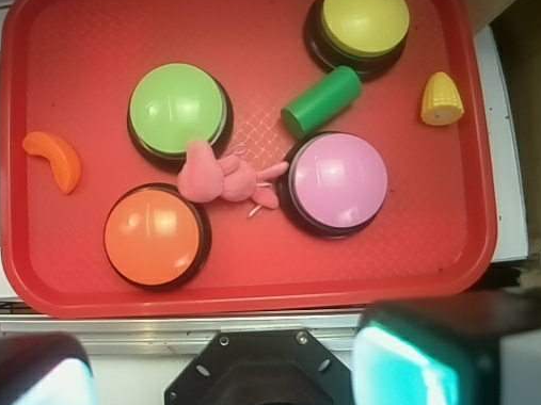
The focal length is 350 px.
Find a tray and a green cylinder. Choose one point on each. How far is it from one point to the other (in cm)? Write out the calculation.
Tray: at (83, 34), depth ≈ 30.2 cm
Green cylinder: at (312, 109), depth ≈ 26.6 cm
Difference in the image plane ≈ 20.9 cm
Depth difference = 30.2 − 26.6 = 3.6 cm
Total distance = √(difference in the image plane² + depth difference²) = √(20.9² + 3.6²) = 21.2 cm
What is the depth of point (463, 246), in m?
0.288
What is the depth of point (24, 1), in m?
0.292
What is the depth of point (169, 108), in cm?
26.0
